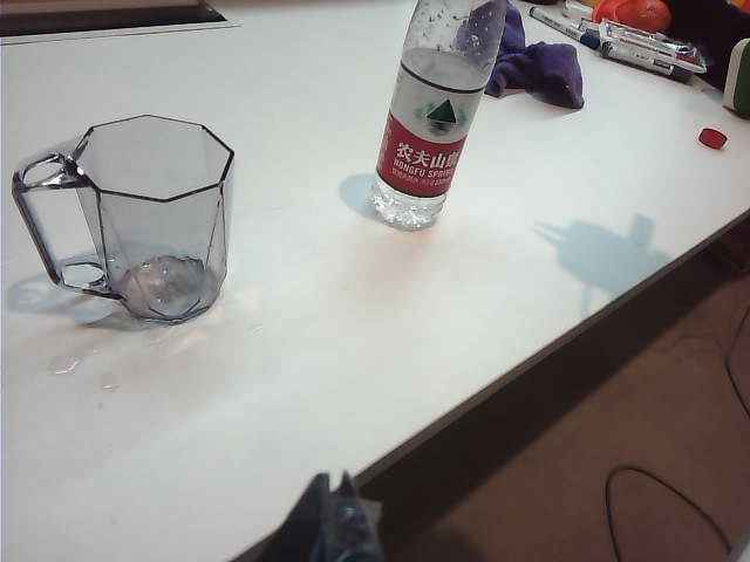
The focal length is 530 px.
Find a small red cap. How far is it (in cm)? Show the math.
Position in the image: (711, 139)
Opposite edges: (698, 133), (725, 143)
Span in pixels = sqrt((725 - 698)**2 + (143 - 133)**2) = 29 px
True span ~ 3.6 cm
Distance = focal length * true span / span in pixels = 530 * 3.6 / 29 = 65.8 cm
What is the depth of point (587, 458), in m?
1.160
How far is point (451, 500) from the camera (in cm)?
103.0
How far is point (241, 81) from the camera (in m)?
0.571
